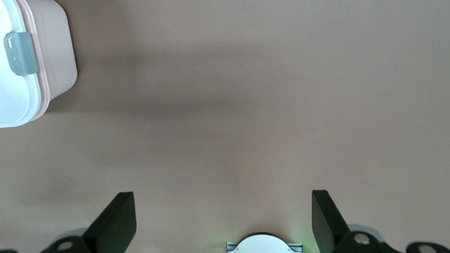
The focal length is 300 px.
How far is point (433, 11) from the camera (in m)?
0.56
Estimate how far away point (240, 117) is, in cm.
64.8
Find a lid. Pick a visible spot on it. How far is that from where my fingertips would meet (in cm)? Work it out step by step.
Where the fingertips would meet: at (224, 196), depth ≈ 16.4 cm
Lid: at (17, 88), depth ≈ 49.3 cm
Ahead = object depth − fingertip depth = 49.3 − 16.4 = 32.9 cm
Right of the fingertips ≈ -36.4 cm
Down from the fingertips ≈ -5.6 cm
Straight-line distance = √(ahead² + right² + down²) = √(32.9² + (-36.4)² + (-5.6)²) = 49.4 cm
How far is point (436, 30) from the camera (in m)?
0.57
